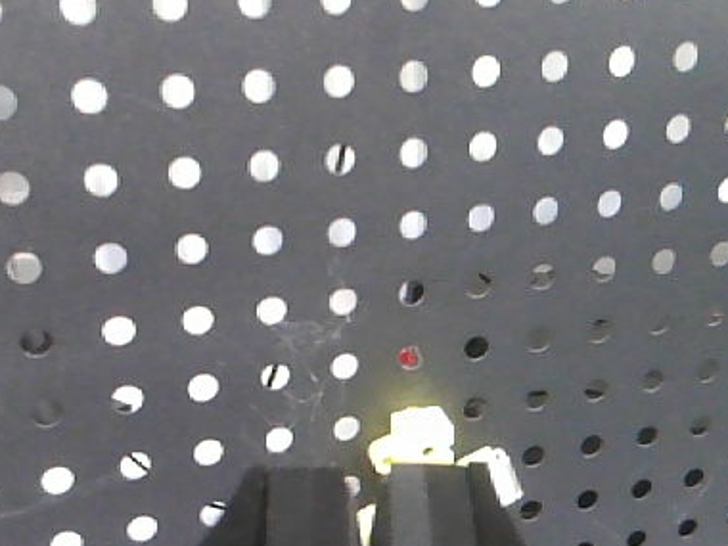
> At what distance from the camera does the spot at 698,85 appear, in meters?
Around 0.211 meters
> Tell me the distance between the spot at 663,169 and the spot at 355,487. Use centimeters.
Around 10.2 centimeters
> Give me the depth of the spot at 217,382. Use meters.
Around 0.205 meters
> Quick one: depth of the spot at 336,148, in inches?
Around 7.6 inches
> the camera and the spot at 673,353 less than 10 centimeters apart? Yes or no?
No
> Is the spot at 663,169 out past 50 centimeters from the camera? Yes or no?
No
